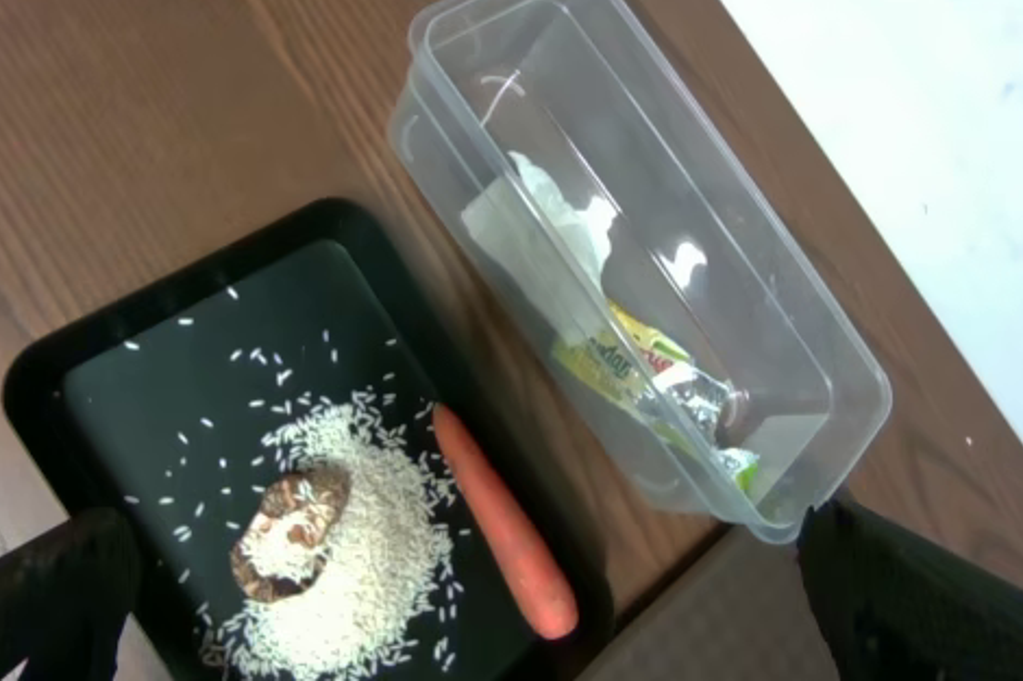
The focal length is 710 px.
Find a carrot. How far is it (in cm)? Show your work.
Location: (540, 590)
Endpoints: (436, 407), (565, 633)
Size in the image = √((565 - 436)² + (633 - 407)²) = 260 px
Actual size ≈ 13.5 cm
Distance from the camera = focal length × actual size / size in the image = 710 × 13.5 / 260 = 36.9 cm
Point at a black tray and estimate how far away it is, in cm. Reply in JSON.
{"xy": [105, 399], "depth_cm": 34.0}
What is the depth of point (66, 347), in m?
0.335
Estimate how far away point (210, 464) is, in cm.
34.9
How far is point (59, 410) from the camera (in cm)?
33.2
